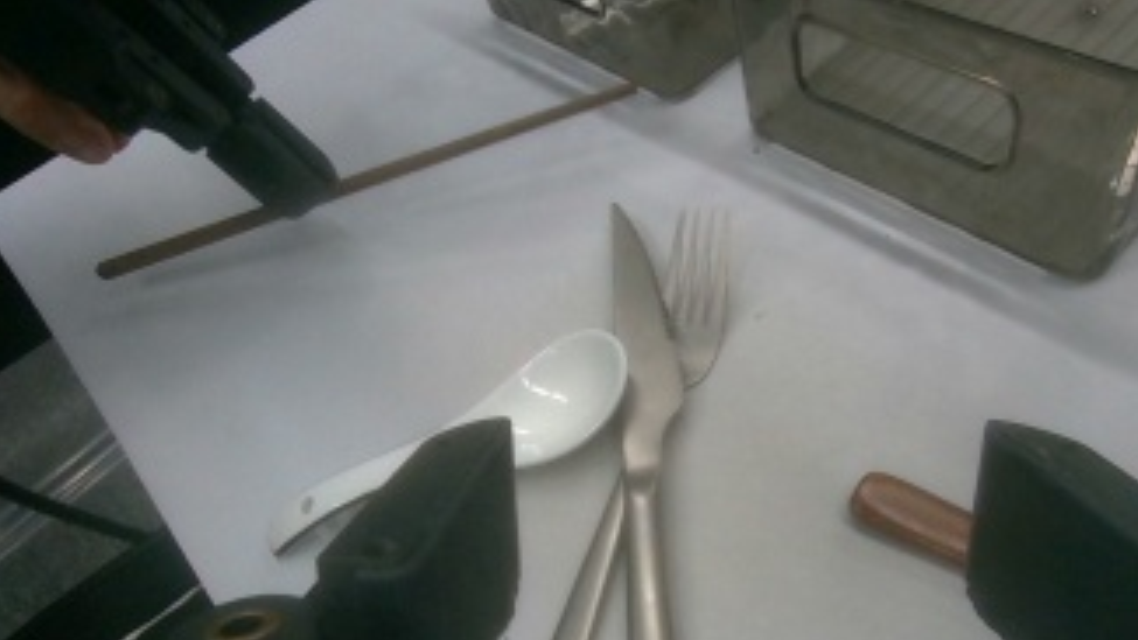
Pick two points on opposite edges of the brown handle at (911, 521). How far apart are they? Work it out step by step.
Actual span: about 1.6 cm
Edge pixels: (901, 545), (926, 491)
Span in the image = sqrt((926 - 901)^2 + (545 - 491)^2) = 60 px
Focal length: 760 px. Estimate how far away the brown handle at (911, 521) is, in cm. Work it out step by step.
Depth = focal length * actual span / span in the image = 760 * 1.6 / 60 = 20.3 cm
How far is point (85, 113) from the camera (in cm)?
24.1
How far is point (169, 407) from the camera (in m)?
0.299
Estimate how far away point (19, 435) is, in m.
1.292
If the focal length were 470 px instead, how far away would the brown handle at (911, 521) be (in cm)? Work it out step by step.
Depth = focal length * actual span / span in the image = 470 * 1.6 / 60 = 12.5 cm
